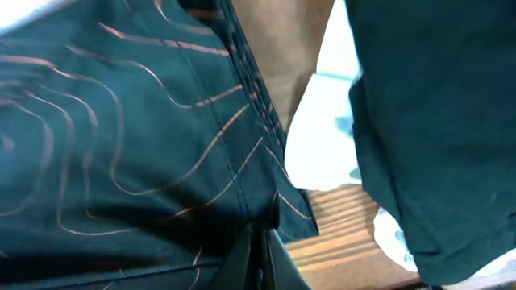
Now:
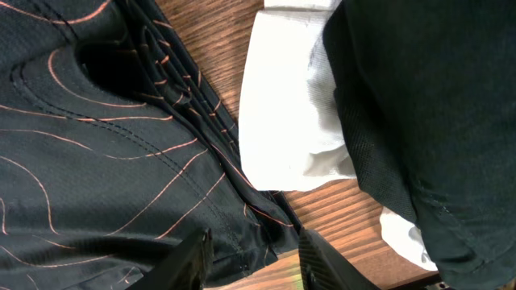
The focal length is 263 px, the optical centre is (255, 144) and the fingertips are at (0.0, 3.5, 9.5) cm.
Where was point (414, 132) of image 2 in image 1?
[398, 151]
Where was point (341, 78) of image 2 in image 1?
[358, 118]
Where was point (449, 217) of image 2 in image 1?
[421, 214]
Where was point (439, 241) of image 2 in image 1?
[415, 236]
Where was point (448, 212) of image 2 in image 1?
[420, 209]
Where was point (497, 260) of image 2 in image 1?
[456, 256]
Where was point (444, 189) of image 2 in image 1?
[416, 190]
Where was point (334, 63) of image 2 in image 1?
[354, 109]
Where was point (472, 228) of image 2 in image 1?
[437, 223]
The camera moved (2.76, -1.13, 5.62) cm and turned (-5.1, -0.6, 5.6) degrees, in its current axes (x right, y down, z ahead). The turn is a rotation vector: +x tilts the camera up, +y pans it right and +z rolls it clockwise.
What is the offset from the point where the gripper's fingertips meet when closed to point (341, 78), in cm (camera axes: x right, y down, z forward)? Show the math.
Same point in image 1: (358, 118)
Lens distortion: small, but the parallax is too slight for a reliable depth
Depth ~ 8.5 cm
Right of the camera = (x - centre x) * depth / focal length = (341 - 255) * 8.5 / 263 = 2.8 cm
Down from the camera = (y - centre y) * depth / focal length = (78 - 144) * 8.5 / 263 = -2.1 cm
Offset = (right, down, depth) - fingertips = (2.8, -2.1, 8.5) - (0.0, 3.5, 9.5) = (2.8, -5.6, -1.0) cm
Between the fingers? no
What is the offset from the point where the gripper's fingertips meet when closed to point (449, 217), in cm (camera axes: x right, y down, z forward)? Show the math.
Same point in image 1: (421, 214)
Lens distortion: small
Without the rotation = (421, 214) rotated by (5.1, 0.6, -5.6) degrees = (427, 174)
Disparity in y = 174 - 217 = -43 px
Pixels from centre = 174 - 144 = 30 px
Depth = (focal length * move down - pixels from centre * move ahead) / disparity = (263 * (-1.13) - 30 * 5.62) / (-43) = (-297.19 - 168.6) / (-43) = -465.79 / (-43) = 10.8 cm
Right of the camera ~ 8.1 cm
Down from the camera ~ 3.1 cm
Offset = (right, down, depth) - fingertips = (8.1, 3.1, 10.8) - (0.0, 3.5, 9.5) = (8.1, -0.4, 1.3) cm
Between the fingers? no
